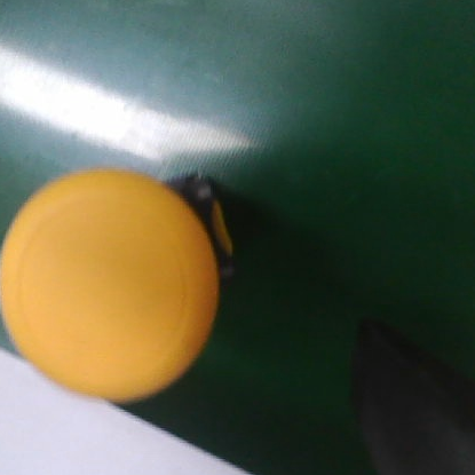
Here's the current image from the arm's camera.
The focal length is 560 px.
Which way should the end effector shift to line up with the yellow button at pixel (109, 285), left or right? Left, as far as I can tell.
